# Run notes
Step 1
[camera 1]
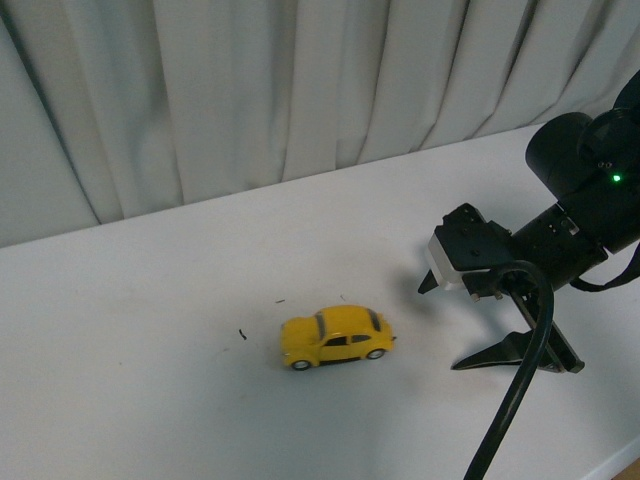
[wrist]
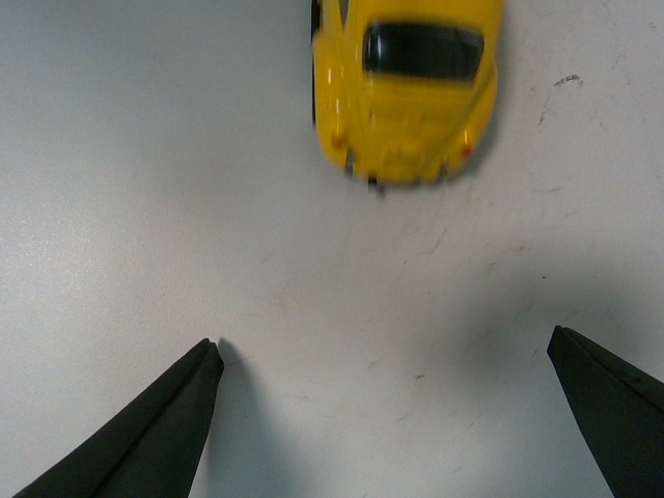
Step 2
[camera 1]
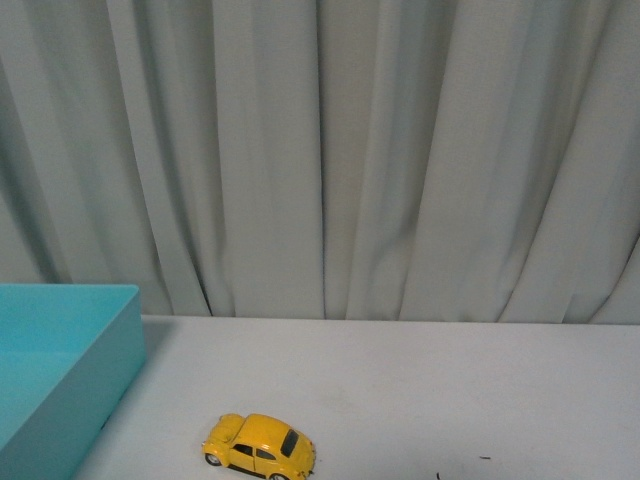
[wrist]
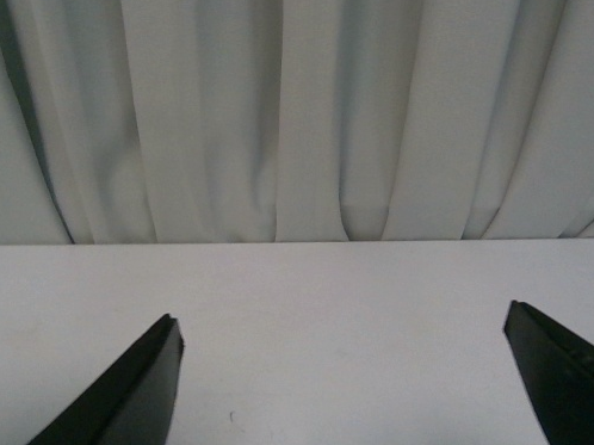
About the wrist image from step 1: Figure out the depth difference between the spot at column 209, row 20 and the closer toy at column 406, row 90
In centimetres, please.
Around 2.3 centimeters.
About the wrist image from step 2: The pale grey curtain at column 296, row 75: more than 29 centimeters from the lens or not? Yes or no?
Yes.
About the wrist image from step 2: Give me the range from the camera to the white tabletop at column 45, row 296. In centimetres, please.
Around 50.6 centimeters.
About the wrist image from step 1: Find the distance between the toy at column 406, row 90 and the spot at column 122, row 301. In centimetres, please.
Around 8.1 centimeters.
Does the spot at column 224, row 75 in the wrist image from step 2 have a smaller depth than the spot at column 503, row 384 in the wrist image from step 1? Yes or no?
No.
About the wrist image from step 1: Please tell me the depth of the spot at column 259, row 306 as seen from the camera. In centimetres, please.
Around 10.4 centimeters.
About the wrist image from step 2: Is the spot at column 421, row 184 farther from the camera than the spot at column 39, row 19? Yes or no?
Yes.
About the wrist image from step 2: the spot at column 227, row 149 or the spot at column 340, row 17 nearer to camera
The spot at column 340, row 17.
